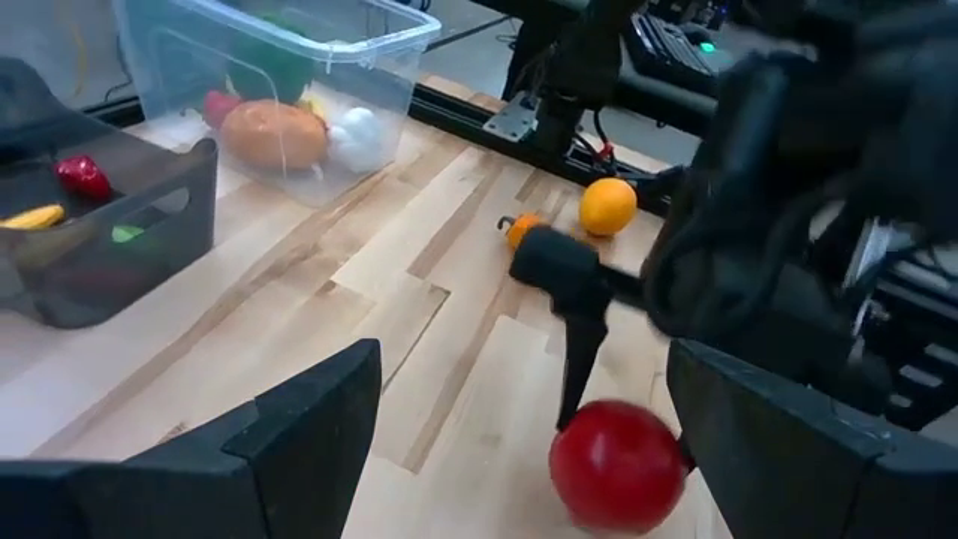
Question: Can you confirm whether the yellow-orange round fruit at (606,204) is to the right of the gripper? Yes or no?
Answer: yes

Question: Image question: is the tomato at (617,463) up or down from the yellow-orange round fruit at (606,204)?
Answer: down

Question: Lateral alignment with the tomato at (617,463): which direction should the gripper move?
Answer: right

